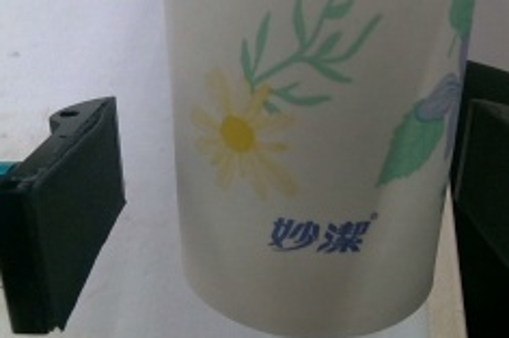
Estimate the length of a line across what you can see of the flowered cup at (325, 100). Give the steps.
Physical size ≈ 5.1 cm
Opposite edges: (173, 100), (458, 100)
Size in the image = 458 − 173 = 285 px
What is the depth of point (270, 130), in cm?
7.8
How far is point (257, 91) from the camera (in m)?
0.076
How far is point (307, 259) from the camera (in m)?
0.085
